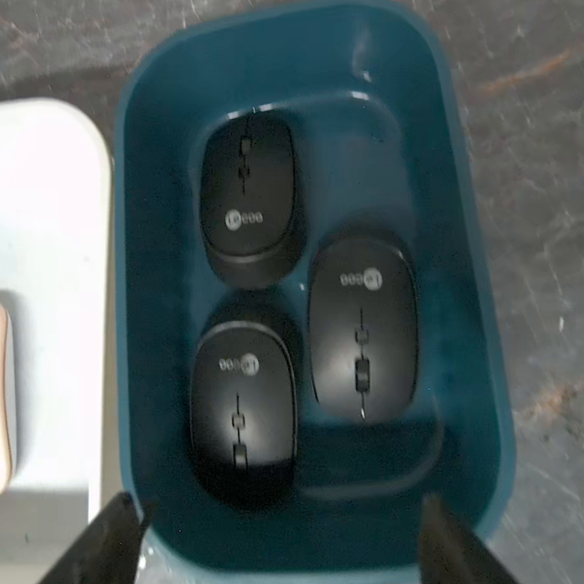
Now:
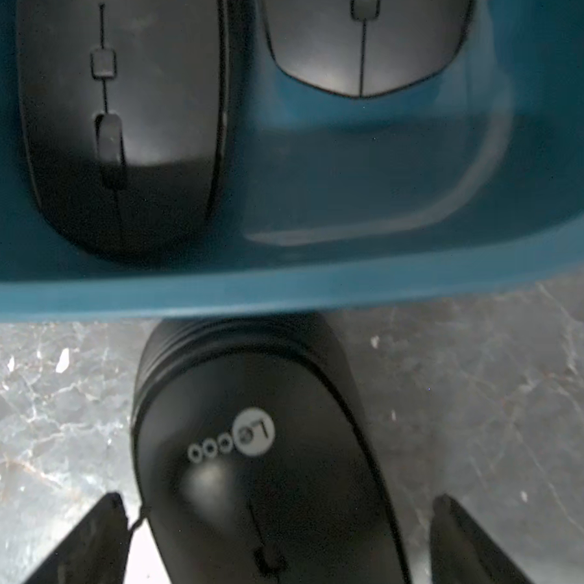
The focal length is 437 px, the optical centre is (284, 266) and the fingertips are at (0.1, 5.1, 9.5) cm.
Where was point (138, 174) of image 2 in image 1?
[254, 471]
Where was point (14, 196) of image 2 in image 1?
[190, 482]
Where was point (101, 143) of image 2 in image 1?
[236, 457]
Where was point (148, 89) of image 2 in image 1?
[260, 432]
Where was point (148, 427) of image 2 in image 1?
out of view
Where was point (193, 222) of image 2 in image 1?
[281, 492]
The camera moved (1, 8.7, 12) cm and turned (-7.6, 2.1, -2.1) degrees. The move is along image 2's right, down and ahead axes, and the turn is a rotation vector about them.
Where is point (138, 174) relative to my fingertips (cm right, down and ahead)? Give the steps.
In image 1: (254, 471)
Lens distortion: small, but non-square pixels can throw off triangulation
Depth: about 11.0 cm
Right of the camera = (x - centre x) * depth / focal length = (138 - 284) * 11.0 / 437 = -3.7 cm
Down from the camera = (y - centre y) * depth / focal length = (174 - 266) * 11.0 / 437 = -2.3 cm
Offset = (right, down, depth) - fingertips = (-3.7, -2.3, 11.0) - (0.1, 5.1, 9.5) = (-3.8, -7.4, 1.5) cm
Between the fingers? no
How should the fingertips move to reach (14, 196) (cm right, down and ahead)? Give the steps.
In image 1: (190, 482)
Lens distortion: small, but non-square pixels can throw off triangulation
Depth: about 11.3 cm
Right of the camera = (x - centre x) * depth / focal length = (14 - 284) * 11.3 / 437 = -7.0 cm
Down from the camera = (y - centre y) * depth / focal length = (196 - 266) * 11.3 / 437 = -1.8 cm
Offset = (right, down, depth) - fingertips = (-7.0, -1.8, 11.3) - (0.1, 5.1, 9.5) = (-7.1, -6.9, 1.8) cm
Between the fingers? no
